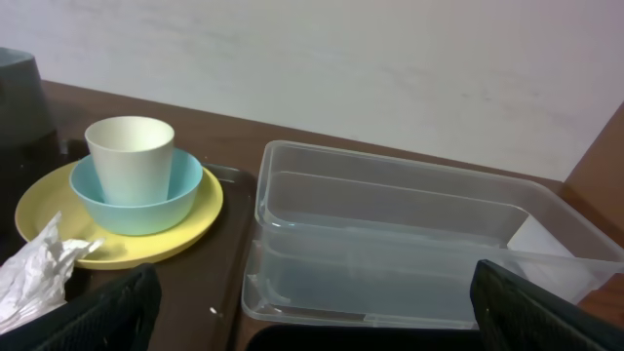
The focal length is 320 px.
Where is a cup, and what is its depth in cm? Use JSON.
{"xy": [129, 139], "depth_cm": 31.5}
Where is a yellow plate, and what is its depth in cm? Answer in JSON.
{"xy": [51, 198], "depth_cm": 31.1}
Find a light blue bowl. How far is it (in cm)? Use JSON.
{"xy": [143, 219], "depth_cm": 29.1}
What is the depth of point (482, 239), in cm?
40.5
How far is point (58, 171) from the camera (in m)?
0.33
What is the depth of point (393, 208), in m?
0.37
